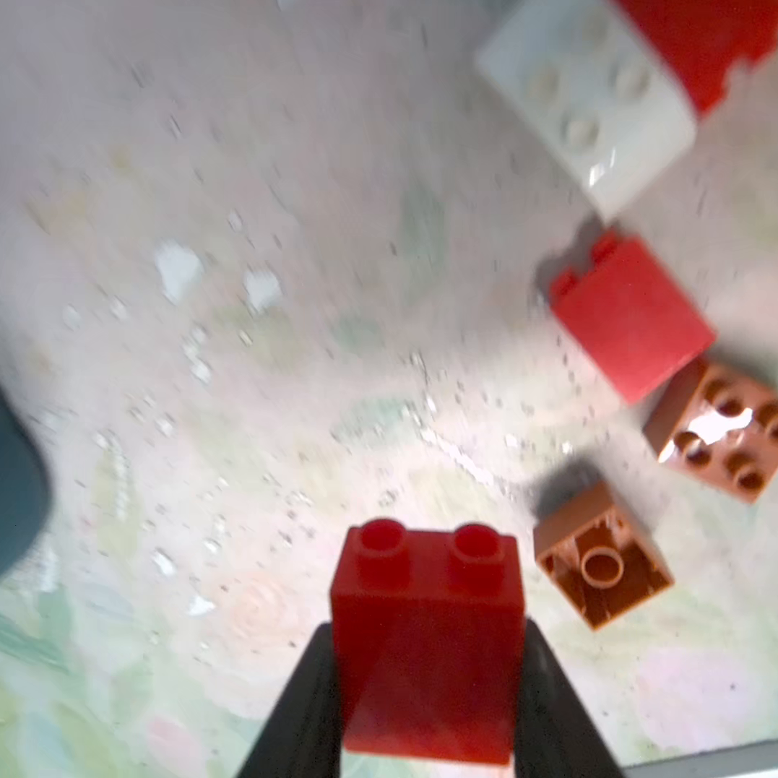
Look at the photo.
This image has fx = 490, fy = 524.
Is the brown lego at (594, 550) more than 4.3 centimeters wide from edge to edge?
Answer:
Nope.
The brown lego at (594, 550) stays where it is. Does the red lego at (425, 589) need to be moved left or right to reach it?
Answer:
Right.
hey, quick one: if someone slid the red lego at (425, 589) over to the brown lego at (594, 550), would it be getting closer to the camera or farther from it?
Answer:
Farther.
